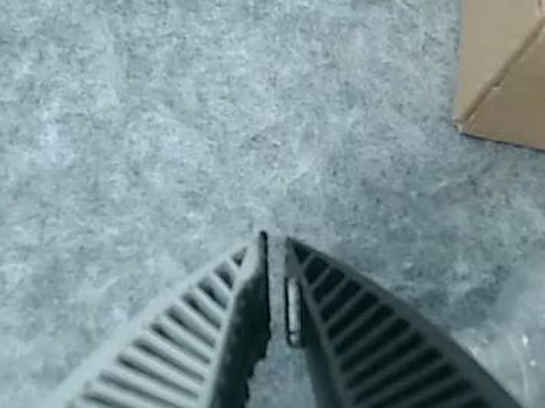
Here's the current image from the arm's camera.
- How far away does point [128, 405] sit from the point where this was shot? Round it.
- ~9 cm
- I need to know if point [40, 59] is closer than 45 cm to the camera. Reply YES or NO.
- YES
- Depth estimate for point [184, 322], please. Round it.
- ~11 cm
